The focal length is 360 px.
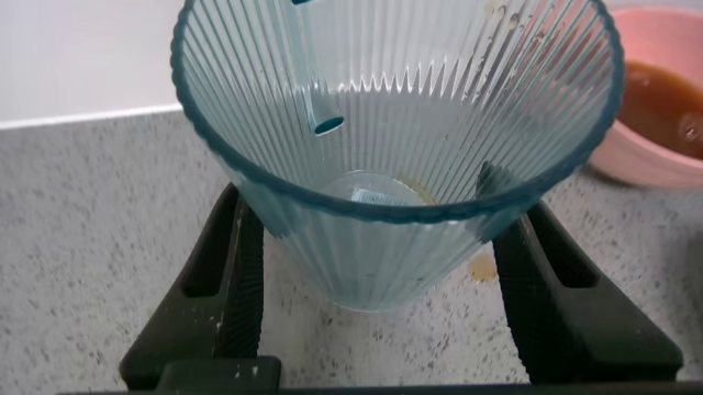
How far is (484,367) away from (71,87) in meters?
0.393

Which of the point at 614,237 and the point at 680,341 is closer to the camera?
the point at 680,341

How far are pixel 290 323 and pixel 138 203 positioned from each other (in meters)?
0.161

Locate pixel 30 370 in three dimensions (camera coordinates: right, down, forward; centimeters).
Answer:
(-20.6, 11.4, 23.1)

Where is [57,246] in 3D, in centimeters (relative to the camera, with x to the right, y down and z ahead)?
(-22.3, 3.9, 27.2)

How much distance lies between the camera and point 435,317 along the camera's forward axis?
0.786 ft

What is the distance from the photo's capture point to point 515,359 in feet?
0.740

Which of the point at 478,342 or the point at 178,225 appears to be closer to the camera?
the point at 478,342

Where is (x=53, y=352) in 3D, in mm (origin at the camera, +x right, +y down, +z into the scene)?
(-195, 105, 236)

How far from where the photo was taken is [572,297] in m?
0.075

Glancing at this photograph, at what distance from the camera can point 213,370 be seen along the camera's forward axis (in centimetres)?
6.1

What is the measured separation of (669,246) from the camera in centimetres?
25.8

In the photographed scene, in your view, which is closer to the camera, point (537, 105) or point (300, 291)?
point (537, 105)

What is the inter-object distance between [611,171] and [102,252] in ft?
1.271

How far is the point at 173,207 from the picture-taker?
0.286 m

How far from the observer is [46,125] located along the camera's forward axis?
13.04 inches

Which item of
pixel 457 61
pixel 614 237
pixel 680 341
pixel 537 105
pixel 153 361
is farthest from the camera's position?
pixel 614 237

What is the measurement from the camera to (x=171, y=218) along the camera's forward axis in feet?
0.922

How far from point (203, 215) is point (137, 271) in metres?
0.061

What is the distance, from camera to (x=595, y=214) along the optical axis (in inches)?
10.68

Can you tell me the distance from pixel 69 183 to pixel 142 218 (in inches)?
3.15

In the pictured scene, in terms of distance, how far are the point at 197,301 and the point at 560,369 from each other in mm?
78

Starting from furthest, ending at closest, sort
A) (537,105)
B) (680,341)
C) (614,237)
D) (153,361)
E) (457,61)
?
(614,237) → (680,341) → (457,61) → (537,105) → (153,361)
